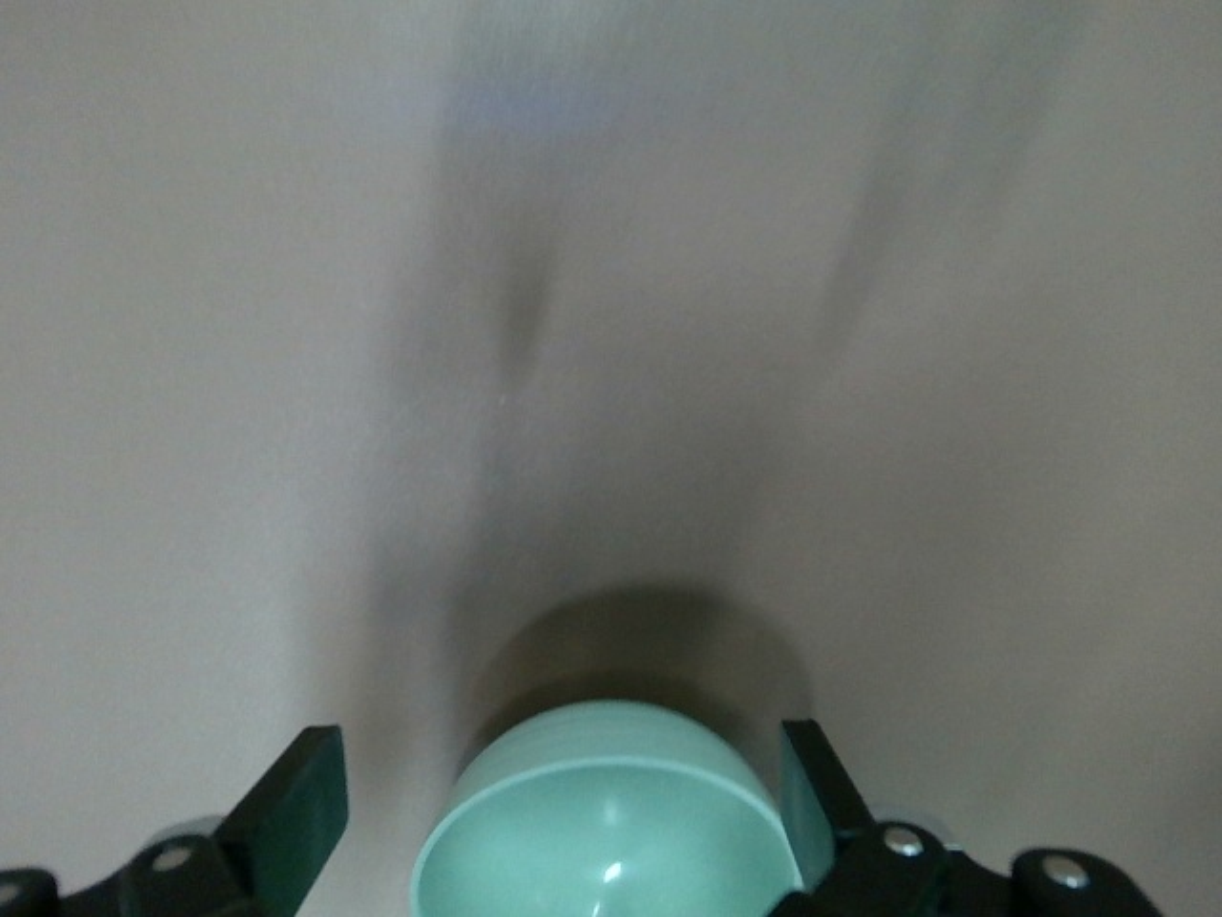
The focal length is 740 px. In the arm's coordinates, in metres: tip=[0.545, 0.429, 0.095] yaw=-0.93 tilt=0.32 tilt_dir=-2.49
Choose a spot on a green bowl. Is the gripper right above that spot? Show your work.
Green bowl: pixel (608, 807)
Going straight down, the gripper lands at: (578, 521)
Offset right in the image ≈ 0.008 m
Offset up in the image ≈ -0.116 m
Image right, in the arm's axes = (cos(yaw), sin(yaw)) = (cos(-0.93), sin(-0.93)) = (0.598, -0.802)
Image up, in the arm's axes = (-sin(yaw), cos(yaw)) = (0.802, 0.598)
Move = offset right · image right + offset up · image up = 0.008 · (0.598, -0.802) + (-0.116) · (0.802, 0.598) = (-0.088, -0.076) m
New position = tip + move = (0.545, 0.429) + (-0.088, -0.076) = (0.457, 0.353) m
Distance to move = √((-0.088)² + (-0.076)²) = 0.116 m
Lined up (within 0.02 m)? 0.116 ≥ 0.02, so no
